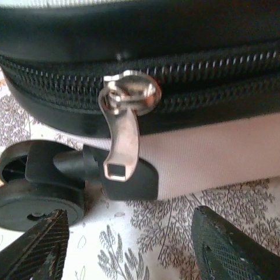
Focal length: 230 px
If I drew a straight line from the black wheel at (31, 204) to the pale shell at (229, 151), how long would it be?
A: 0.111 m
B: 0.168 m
A

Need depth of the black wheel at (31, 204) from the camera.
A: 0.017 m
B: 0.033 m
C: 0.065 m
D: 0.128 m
D

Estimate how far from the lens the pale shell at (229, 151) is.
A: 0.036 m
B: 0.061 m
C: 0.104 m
C

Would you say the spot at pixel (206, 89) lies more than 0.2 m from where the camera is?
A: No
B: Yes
A

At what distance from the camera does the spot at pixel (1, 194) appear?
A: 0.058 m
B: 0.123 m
B

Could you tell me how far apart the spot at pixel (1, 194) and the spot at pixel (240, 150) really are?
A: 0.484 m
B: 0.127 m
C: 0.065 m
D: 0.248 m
B

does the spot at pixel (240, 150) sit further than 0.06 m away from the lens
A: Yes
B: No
A

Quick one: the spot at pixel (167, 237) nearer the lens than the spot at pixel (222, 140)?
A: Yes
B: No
B

